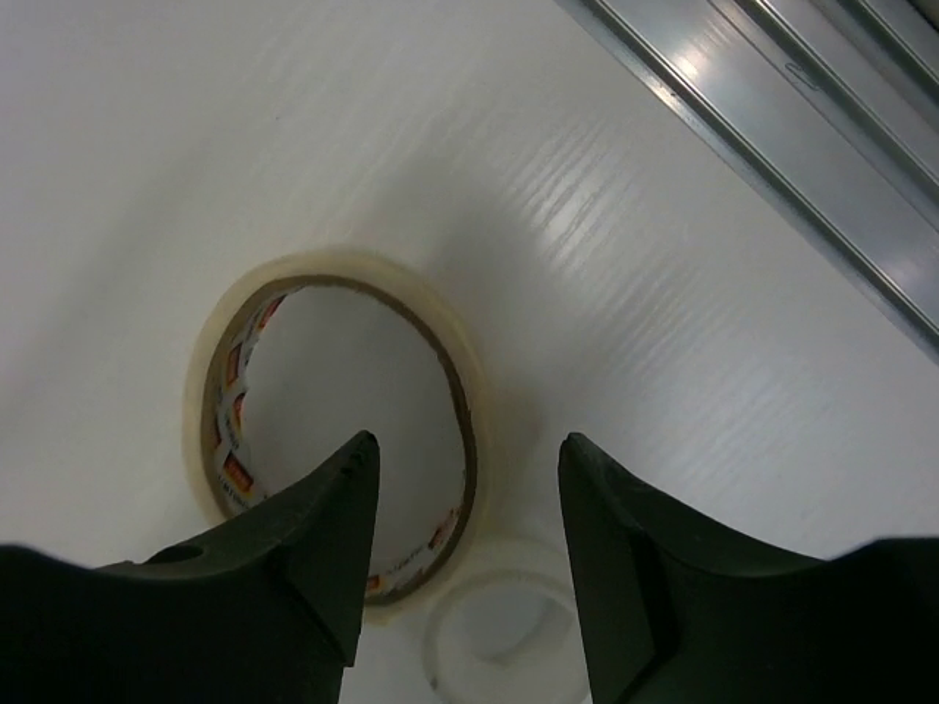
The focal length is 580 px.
Input: Imagine looking back at the camera from the far side of the scene. Would the tan tape roll at (226, 483) be on your right or left compared to the white roll at (543, 671)?
Output: right
Input: Which side of the image centre is crowded by the tan tape roll at (226, 483), left or right?
Output: left
